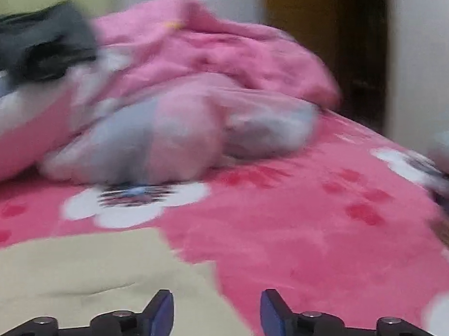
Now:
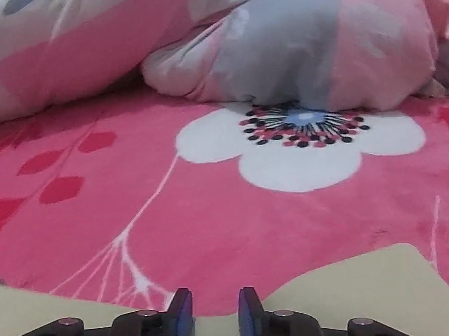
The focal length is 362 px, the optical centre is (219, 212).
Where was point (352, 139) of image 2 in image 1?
[159, 199]
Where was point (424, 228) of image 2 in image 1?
[183, 236]
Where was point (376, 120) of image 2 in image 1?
[178, 187]
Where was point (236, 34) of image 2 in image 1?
[95, 141]
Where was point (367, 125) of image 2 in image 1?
[172, 190]
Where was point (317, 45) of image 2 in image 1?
[140, 146]
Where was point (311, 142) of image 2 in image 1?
[135, 204]
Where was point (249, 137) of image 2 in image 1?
[102, 203]
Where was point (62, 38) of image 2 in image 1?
out of view
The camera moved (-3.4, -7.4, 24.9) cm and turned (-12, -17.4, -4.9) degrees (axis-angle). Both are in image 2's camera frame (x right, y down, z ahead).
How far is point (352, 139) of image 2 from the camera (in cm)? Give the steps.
Same point in image 1: (159, 199)
Lens distortion: too large to triangulate
Estimated depth: about 30.6 cm
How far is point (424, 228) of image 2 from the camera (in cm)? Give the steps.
Same point in image 1: (183, 236)
Lens distortion: too large to triangulate
Estimated depth: about 20.2 cm
